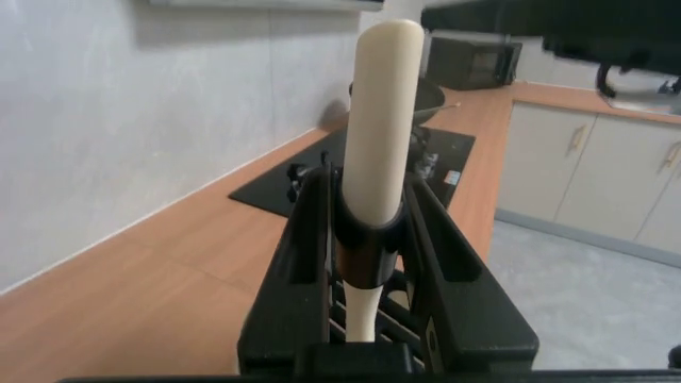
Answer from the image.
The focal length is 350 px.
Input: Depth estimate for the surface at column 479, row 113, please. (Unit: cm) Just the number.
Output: 123.7
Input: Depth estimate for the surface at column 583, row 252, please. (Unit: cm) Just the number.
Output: 163.9
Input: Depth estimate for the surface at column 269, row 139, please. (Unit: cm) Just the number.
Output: 81.9
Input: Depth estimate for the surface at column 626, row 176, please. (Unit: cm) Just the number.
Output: 151.2
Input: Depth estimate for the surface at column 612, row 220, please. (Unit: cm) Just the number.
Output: 161.1
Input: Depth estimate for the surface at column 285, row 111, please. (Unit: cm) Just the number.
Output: 84.0
